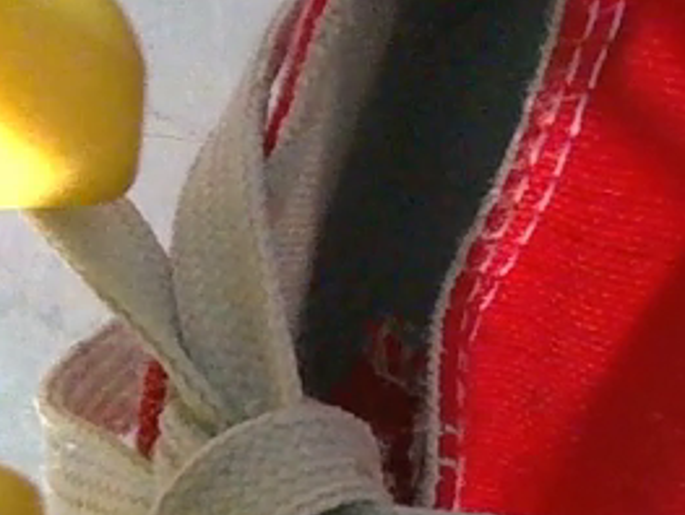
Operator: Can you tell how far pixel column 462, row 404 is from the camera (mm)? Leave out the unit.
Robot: 89
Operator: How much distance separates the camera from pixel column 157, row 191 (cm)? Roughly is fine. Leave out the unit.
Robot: 18
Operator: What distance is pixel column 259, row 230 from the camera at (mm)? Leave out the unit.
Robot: 77
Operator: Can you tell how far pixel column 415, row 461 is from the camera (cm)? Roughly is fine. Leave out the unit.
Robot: 9
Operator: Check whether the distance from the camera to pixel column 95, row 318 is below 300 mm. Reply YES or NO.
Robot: YES
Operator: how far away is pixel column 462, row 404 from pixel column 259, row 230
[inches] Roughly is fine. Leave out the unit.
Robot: 1
